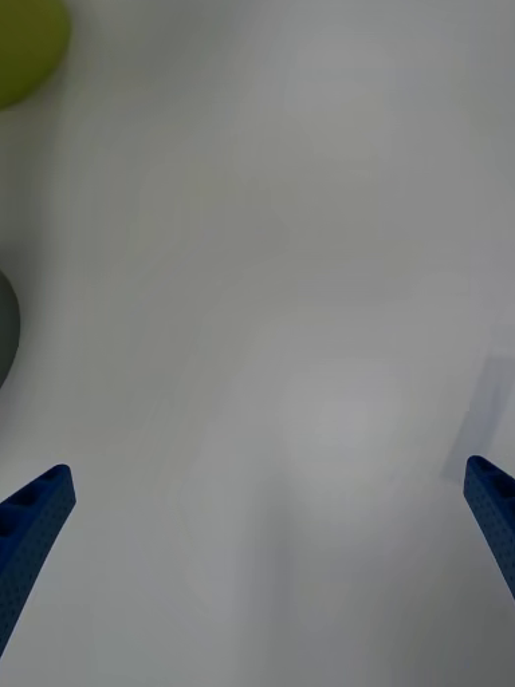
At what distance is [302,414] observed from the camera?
1.133 ft

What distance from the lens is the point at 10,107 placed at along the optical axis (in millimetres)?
488

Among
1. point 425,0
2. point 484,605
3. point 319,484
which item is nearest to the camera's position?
point 484,605

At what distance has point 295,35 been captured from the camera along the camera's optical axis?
0.439m

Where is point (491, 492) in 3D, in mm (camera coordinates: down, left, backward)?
(40, -63, -140)

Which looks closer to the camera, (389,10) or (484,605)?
(484,605)

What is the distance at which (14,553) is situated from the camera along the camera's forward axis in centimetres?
12.5

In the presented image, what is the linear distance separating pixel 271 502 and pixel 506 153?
294mm

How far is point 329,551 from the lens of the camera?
1.045 feet

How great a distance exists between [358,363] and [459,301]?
0.078 meters

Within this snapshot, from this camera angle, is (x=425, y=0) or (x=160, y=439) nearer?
(x=160, y=439)

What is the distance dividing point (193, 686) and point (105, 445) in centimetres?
15.9

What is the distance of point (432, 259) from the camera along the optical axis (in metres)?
0.357

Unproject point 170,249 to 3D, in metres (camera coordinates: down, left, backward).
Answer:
(-0.072, 0.066, -0.405)

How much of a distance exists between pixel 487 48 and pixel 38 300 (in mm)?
405

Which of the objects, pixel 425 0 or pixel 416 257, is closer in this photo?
pixel 416 257

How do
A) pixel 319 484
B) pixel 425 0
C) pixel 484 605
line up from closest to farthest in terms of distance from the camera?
pixel 484 605 < pixel 319 484 < pixel 425 0

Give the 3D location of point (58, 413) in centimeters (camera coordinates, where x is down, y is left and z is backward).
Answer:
(5.1, 14.6, -39.1)

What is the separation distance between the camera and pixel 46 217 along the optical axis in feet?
1.456

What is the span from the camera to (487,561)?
29.3 centimetres

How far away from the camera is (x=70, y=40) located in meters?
0.494

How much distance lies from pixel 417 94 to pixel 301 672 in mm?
405

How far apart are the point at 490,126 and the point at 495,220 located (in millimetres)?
79
